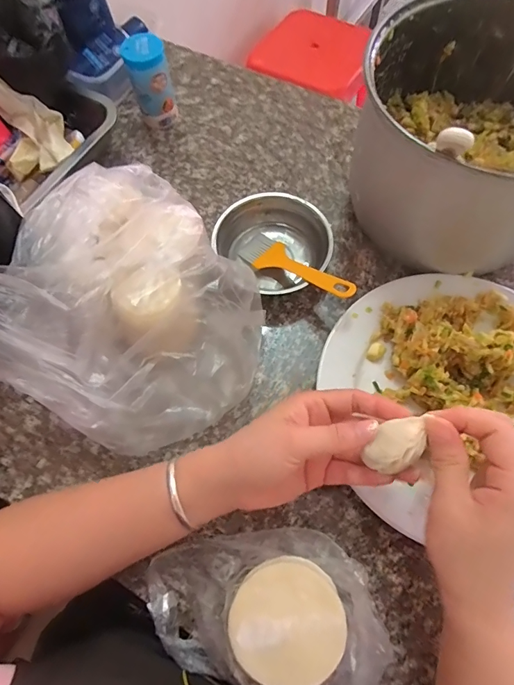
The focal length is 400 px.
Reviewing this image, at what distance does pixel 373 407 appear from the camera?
0.925ft

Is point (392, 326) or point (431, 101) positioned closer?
point (392, 326)

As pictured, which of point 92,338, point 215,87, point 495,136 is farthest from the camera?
point 215,87

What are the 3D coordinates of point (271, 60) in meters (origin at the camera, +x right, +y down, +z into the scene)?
(0.036, -0.683, 0.963)

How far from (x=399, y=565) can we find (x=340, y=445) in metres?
0.145

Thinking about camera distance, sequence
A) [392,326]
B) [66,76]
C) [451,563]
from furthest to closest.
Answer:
[66,76], [392,326], [451,563]

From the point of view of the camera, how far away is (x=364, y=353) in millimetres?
378

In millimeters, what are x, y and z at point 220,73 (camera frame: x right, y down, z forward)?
(-51, -374, 552)

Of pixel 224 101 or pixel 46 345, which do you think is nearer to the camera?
pixel 46 345

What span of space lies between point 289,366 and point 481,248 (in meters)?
0.211

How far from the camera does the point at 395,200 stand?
1.194 feet

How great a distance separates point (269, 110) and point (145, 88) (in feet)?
0.522

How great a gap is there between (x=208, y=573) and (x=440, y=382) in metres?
0.253

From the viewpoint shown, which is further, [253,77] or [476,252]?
[253,77]

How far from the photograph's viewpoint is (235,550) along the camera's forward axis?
333 millimetres

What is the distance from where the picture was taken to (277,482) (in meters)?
0.266

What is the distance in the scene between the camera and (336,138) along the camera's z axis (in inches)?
19.83

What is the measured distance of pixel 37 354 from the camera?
30.9 centimetres

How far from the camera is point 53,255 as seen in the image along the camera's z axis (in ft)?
1.100

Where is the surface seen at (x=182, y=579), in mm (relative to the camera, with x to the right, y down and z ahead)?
(-61, 194, 326)

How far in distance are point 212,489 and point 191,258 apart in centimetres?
19.1

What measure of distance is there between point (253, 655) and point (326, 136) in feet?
1.755

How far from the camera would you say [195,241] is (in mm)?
359
